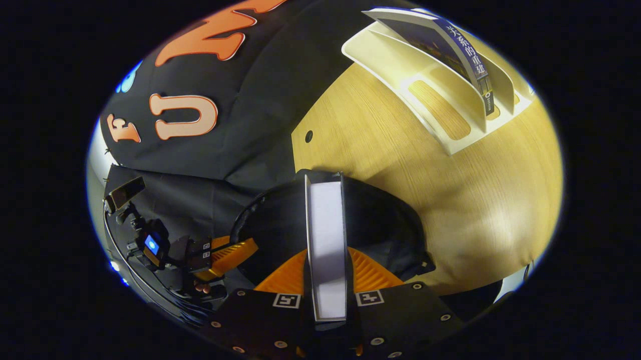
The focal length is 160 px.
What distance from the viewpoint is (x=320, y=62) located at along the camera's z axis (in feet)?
1.238

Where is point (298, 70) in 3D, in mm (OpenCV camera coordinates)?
(-76, -415, 393)

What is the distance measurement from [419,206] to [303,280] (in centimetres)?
25.5

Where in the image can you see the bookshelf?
(451, 115)

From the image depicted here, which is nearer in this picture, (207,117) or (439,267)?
(439,267)

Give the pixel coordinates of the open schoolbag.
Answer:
[385, 225]

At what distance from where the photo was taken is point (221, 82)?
324mm

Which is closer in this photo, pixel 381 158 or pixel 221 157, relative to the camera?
pixel 381 158

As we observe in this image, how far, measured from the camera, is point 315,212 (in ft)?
0.462

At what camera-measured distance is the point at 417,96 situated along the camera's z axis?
246mm

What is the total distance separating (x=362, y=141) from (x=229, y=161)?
0.742m

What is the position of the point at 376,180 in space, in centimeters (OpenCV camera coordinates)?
(12.3, -0.9, 34.6)

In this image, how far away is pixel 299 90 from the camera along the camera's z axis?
49.3 centimetres

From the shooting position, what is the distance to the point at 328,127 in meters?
0.517

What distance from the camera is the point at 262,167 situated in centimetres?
89.7

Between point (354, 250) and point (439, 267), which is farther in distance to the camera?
point (439, 267)

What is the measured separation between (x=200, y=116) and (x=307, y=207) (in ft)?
1.972

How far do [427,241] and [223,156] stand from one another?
90.9 centimetres

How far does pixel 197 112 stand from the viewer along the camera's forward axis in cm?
39.3
